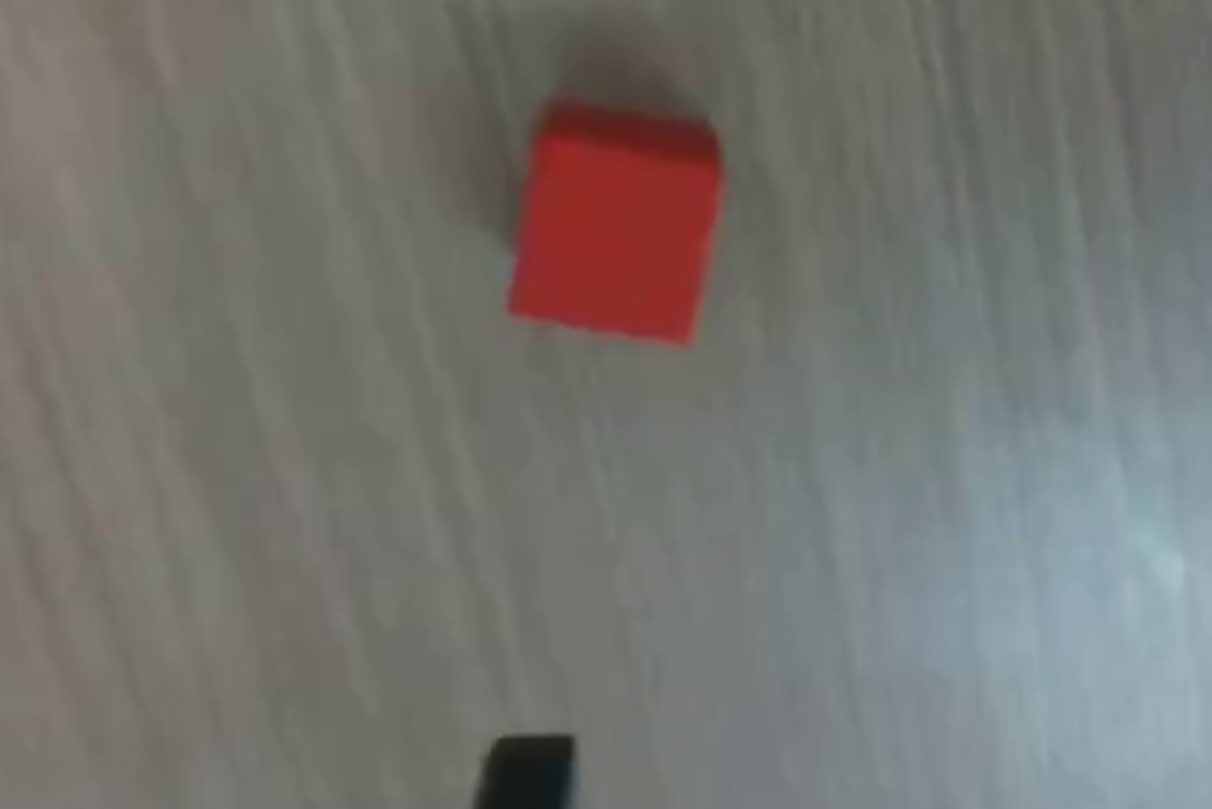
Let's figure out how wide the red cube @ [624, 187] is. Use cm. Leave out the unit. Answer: 2.4
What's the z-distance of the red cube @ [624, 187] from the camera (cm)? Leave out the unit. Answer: 22.2
